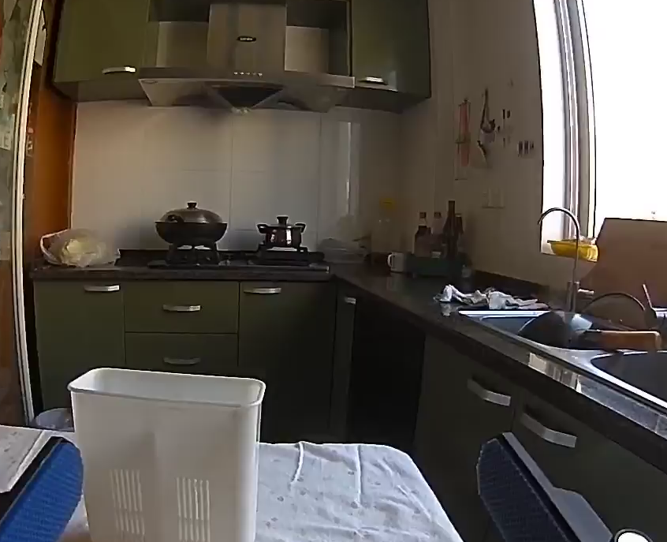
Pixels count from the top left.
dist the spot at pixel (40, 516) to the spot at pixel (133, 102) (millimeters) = 2563
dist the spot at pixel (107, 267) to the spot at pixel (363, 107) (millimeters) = 1540
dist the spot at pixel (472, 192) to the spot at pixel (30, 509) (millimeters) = 2078
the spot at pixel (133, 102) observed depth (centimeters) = 226
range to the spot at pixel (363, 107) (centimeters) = 251
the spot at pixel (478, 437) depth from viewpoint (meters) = 0.87
